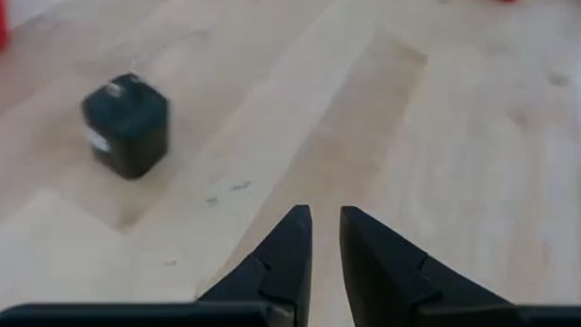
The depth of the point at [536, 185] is 27 centimetres.
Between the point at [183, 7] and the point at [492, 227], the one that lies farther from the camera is the point at [183, 7].
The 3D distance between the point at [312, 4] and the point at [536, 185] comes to 22 centimetres.
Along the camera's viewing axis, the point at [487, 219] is 24 centimetres out.
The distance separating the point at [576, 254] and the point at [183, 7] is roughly 31 centimetres.
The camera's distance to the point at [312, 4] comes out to 32 centimetres.
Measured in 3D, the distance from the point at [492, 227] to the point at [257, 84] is 17 centimetres.
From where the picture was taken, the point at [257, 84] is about 26 centimetres away.
